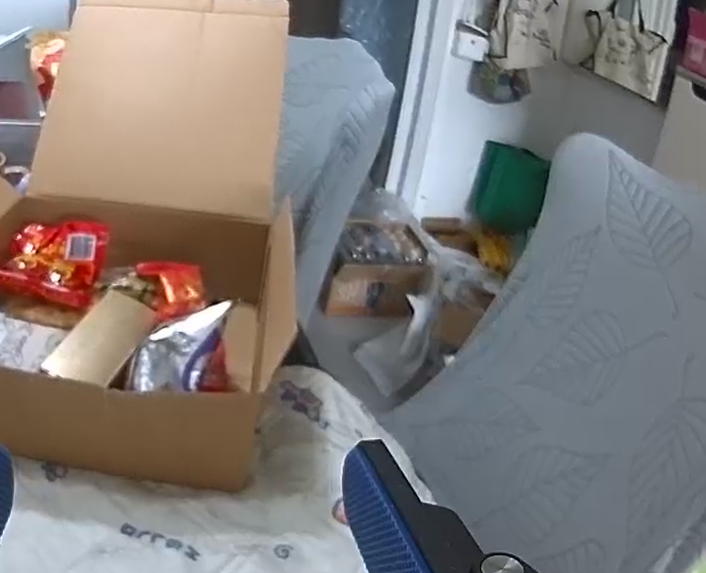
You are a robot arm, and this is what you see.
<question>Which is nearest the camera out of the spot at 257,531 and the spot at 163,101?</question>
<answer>The spot at 257,531</answer>
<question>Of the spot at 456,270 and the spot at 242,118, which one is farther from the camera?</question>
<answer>The spot at 456,270</answer>
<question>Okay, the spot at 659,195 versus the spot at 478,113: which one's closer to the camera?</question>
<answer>The spot at 659,195</answer>
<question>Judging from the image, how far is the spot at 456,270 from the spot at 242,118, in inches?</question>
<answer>Around 60.6 in</answer>
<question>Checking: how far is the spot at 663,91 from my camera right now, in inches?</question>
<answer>Around 87.8 in</answer>
